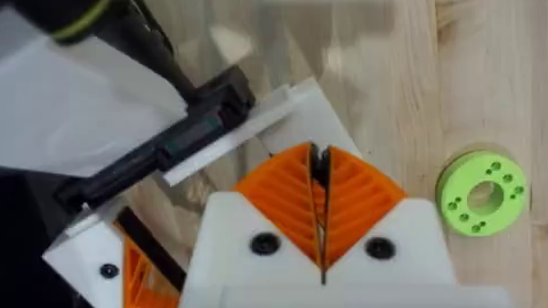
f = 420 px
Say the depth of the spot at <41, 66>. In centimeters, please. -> Its depth is about 13 cm.
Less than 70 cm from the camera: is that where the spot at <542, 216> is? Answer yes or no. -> yes
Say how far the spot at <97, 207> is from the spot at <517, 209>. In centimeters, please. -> approx 38 cm
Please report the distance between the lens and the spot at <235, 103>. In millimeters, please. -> 197 mm or so.
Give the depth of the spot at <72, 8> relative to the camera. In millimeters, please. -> 95 mm or so.
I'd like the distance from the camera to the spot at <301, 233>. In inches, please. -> Estimated at 5 in.
